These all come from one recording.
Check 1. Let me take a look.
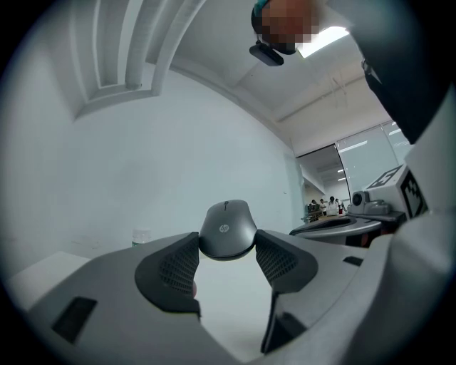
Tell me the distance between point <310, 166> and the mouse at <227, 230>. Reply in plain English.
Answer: That's roughly 15 ft.
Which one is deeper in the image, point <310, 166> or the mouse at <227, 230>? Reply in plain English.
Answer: Point <310, 166> lies farther out.
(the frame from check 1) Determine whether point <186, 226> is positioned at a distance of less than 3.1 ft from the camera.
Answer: yes
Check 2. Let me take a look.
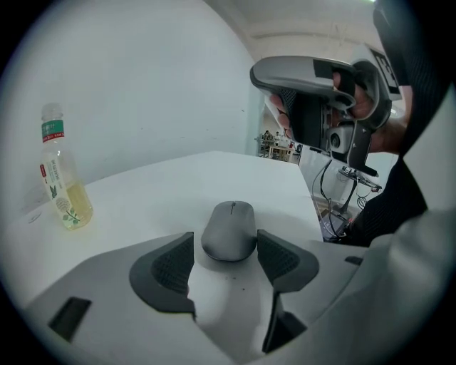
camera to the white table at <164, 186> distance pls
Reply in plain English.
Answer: Maybe 1 ft.
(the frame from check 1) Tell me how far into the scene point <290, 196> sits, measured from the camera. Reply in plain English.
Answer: Somewhere near 5 ft.
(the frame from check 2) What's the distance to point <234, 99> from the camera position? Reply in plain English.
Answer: 4 ft, roughly.
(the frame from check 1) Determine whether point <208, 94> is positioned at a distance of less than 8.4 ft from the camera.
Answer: yes
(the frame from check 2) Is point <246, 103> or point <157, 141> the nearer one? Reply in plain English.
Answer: Looks like point <157, 141>.
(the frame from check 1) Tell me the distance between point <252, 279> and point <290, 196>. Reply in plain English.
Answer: approx 5 ft
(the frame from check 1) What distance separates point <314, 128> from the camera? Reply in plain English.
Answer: 7 ft or so.
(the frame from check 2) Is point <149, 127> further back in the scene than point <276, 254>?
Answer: yes
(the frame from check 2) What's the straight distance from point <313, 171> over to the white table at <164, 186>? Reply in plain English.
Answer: The distance is about 9 ft.
